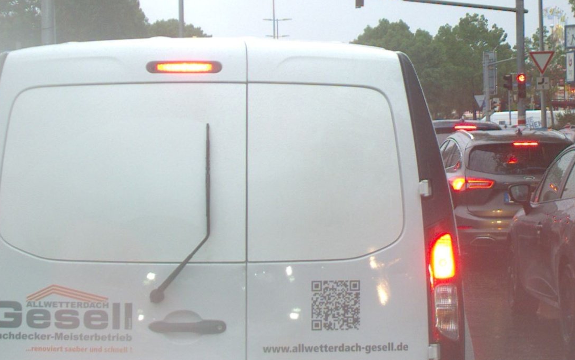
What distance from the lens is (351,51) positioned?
550 centimetres

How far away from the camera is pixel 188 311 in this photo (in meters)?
5.49

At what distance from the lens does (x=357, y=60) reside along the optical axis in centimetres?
572

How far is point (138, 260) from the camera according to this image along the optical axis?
5.52 metres

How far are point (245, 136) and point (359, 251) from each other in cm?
49

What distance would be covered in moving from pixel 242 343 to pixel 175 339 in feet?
0.66

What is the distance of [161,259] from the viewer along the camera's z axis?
5.50 metres

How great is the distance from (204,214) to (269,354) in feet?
1.52

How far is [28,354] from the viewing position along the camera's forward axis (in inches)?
217

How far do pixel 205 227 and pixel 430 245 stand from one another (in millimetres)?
687

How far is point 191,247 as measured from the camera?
18.0 ft

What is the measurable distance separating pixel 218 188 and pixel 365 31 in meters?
0.65

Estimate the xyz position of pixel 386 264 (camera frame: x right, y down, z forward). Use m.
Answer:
(0.30, 0.25, 5.50)

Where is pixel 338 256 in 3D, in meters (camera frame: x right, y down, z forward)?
(0.15, 0.23, 5.48)

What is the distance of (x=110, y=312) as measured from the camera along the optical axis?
5497 millimetres

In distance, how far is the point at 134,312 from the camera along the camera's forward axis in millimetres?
5518

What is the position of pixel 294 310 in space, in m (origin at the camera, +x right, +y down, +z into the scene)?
(0.02, 0.40, 5.50)

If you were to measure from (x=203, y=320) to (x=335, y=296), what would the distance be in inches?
16.1
